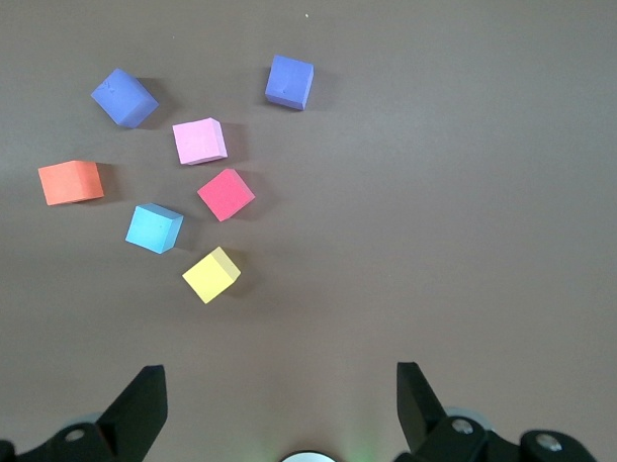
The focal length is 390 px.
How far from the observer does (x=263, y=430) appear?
727mm

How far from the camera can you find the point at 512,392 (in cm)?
70.8

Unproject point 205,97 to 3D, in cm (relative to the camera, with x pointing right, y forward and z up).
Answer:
(-17.1, 64.6, 22.2)

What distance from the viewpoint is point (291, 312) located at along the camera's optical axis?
2.279ft

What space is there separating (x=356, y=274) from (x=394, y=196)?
0.489 feet

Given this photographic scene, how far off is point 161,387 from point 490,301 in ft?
2.157

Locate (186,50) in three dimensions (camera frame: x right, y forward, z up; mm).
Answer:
(-200, 636, 297)

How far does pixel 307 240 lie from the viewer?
2.218 ft

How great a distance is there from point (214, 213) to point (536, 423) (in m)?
0.689

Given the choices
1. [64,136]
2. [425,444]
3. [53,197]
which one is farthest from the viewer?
[64,136]

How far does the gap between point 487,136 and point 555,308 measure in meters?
0.327

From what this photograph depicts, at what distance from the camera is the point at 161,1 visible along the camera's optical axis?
0.625 meters

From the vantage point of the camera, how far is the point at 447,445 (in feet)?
0.321

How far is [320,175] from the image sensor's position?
2.166 ft

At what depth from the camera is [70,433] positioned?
103 millimetres

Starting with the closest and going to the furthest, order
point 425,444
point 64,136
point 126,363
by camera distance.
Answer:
point 425,444 < point 64,136 < point 126,363

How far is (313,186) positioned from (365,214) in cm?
10.2

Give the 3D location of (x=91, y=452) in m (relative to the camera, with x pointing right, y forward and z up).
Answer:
(-0.053, 0.095, -0.054)

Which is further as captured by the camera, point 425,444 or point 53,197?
point 53,197

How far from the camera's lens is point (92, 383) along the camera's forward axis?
720 mm

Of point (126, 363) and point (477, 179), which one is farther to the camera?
point (126, 363)

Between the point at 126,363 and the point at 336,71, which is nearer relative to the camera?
the point at 336,71

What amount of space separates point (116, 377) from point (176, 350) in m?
0.127
